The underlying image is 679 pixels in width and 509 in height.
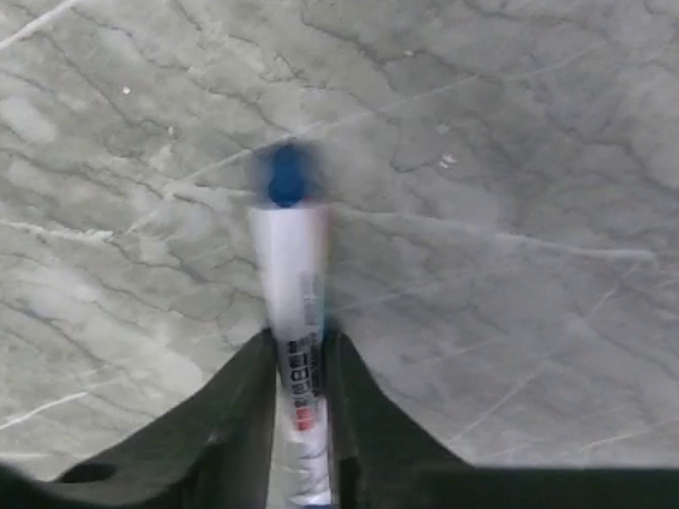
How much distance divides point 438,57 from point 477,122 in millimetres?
14

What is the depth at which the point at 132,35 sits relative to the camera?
105 millimetres

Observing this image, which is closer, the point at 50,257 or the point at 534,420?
the point at 50,257

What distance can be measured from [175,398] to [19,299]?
43 millimetres

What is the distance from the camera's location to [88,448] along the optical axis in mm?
174

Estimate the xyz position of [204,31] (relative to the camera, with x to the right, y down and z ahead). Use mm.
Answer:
(-21, -35, 105)

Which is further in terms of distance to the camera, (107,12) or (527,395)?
(527,395)

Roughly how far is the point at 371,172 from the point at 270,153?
1.8cm

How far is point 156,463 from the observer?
0.251ft

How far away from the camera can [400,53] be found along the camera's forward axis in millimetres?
107

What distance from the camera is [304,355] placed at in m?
0.14

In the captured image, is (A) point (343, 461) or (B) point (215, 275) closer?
(A) point (343, 461)

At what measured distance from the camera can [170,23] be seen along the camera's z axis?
104mm

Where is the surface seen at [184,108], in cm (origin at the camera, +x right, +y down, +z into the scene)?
(-2.6, -2.5, 11.3)

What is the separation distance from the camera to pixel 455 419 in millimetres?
166

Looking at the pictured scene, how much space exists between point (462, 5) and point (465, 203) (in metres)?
0.04

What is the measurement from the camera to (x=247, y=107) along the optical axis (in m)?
0.11

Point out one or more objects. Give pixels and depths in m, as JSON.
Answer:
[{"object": "blue marker", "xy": [290, 266], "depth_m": 0.128}]
